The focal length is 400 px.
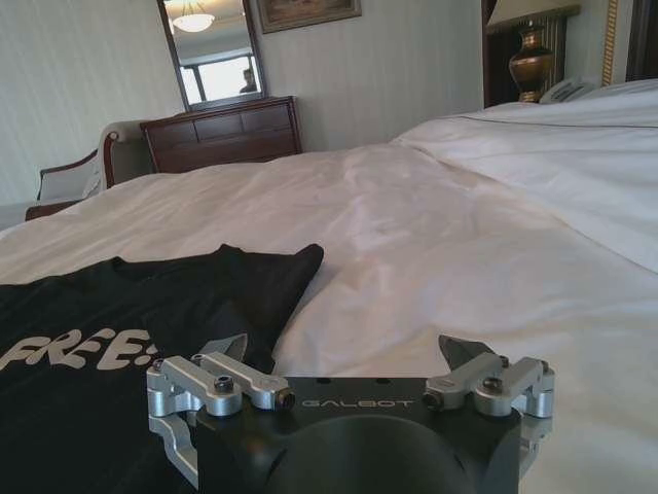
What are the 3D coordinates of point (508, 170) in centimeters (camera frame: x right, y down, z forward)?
(30.2, -13.1, 65.6)

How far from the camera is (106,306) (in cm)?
46.9

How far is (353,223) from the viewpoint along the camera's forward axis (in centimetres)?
63.4

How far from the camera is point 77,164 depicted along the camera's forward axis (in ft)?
11.41

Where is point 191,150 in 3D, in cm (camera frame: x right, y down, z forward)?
(-101.1, -76.1, 307.0)

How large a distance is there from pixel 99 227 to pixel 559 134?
2.951 feet

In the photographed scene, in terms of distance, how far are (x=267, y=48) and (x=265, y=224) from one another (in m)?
3.07

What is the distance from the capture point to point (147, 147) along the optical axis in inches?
126.07

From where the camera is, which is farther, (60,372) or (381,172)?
(381,172)

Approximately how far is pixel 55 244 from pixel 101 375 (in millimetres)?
575

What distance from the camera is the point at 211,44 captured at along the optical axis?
3.24 m

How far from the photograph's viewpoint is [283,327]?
388 mm

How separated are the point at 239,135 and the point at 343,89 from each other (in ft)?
3.31

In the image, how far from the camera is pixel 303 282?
45.3cm

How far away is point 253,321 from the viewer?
39.0cm

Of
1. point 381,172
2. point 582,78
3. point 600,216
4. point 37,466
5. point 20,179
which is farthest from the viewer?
point 20,179

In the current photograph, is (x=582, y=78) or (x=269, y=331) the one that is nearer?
(x=269, y=331)

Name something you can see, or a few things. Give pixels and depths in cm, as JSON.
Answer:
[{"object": "shirt", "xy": [124, 310], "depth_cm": 45.1}]
